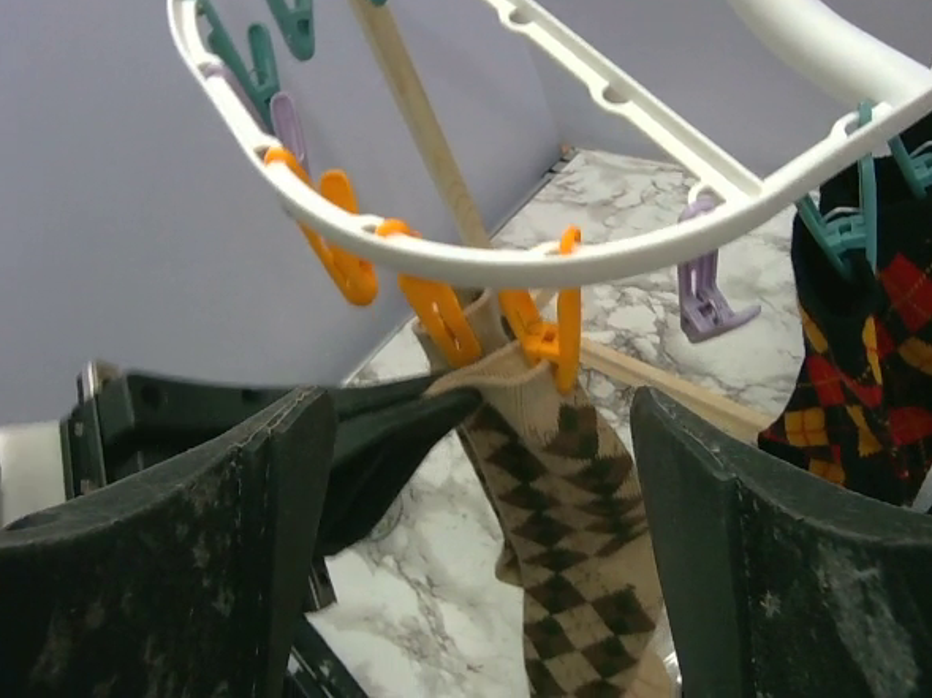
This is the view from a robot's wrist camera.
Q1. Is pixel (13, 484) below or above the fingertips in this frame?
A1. Below

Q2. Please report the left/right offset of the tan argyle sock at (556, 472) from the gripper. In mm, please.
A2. Right 29 mm

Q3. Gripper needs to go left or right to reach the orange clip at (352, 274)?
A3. Left

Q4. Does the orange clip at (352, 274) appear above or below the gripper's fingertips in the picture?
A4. Above

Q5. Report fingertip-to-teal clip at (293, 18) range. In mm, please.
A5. 304 mm

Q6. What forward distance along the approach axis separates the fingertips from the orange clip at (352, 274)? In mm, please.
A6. 103 mm

